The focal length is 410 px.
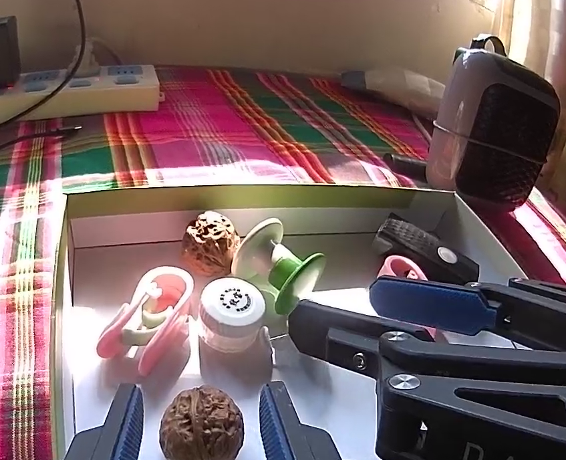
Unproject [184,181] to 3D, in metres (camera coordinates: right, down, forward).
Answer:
(-0.063, -0.032, 0.263)

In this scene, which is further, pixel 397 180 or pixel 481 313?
pixel 397 180

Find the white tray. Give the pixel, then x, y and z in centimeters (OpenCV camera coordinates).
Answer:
(93, 263), at (-9.2, 1.5, 18.7)

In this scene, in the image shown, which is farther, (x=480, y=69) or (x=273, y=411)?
(x=480, y=69)

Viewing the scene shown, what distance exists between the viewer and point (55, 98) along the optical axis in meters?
0.30

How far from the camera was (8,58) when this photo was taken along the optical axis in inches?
11.19

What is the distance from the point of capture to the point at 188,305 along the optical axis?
166mm

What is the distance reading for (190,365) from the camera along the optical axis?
15.7 centimetres

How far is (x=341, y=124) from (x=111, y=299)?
32.2cm

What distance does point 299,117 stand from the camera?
16.10 inches

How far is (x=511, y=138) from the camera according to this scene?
11.64 inches

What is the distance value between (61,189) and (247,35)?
0.35 m

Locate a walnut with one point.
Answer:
[202,427]

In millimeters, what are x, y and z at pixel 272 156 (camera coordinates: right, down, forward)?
(-7, -57, 321)

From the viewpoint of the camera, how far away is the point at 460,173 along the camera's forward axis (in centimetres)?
31.3

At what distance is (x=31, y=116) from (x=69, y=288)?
0.746ft

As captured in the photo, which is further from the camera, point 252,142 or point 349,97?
point 349,97

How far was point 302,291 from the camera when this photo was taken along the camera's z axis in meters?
0.18

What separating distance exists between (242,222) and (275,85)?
1.022ft
